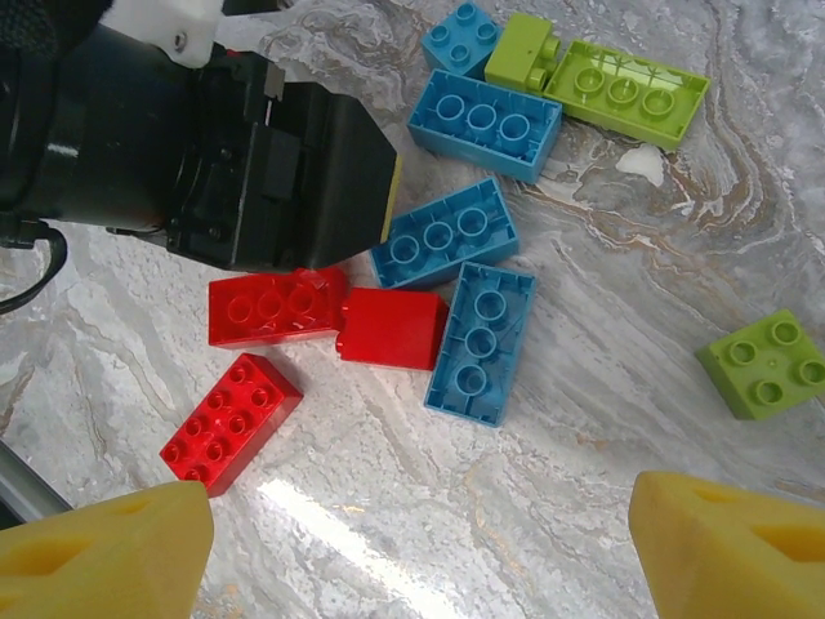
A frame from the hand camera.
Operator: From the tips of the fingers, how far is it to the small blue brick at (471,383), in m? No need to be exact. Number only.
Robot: 0.12
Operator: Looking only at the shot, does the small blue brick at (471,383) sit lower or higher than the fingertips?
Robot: higher
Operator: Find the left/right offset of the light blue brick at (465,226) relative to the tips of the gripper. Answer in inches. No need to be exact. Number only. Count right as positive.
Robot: 1
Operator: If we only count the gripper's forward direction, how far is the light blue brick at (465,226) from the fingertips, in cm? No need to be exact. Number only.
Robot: 15
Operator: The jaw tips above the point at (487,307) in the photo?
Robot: no
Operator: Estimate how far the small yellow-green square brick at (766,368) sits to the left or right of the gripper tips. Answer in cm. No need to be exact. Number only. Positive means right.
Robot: 13
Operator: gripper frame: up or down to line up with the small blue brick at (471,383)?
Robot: down
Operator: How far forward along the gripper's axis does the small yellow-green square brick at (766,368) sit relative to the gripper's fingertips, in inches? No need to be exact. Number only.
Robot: 3
